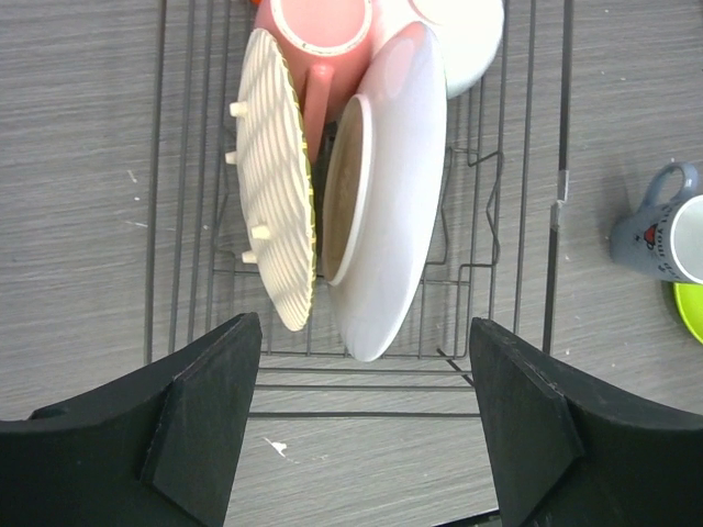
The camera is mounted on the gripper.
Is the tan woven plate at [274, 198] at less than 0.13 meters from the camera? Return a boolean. False
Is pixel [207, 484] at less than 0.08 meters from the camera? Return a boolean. False
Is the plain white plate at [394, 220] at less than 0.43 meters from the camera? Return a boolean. True
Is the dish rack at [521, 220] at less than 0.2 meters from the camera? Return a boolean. False
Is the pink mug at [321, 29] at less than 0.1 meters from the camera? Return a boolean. False
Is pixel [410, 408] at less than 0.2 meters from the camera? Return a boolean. False
